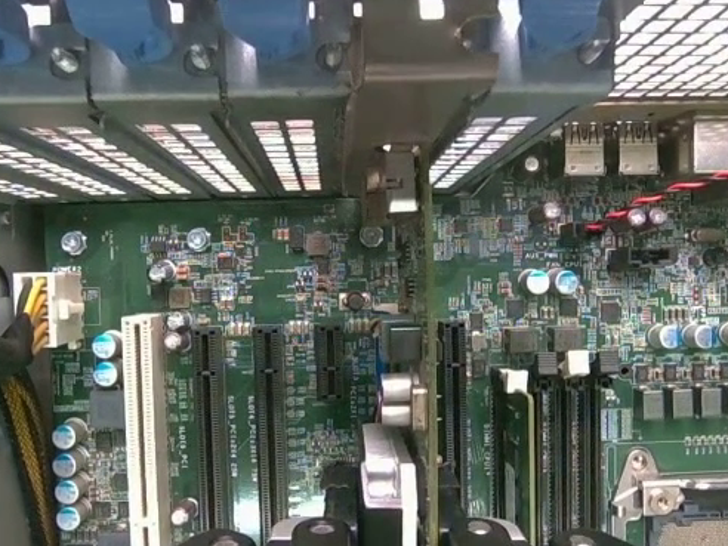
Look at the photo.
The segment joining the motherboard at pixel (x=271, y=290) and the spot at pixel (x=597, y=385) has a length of 11.4 cm.
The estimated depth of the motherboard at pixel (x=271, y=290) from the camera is 19.9 cm.
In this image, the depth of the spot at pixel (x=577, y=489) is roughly 20.1 cm.
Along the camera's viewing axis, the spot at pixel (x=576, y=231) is 20.1 cm out.
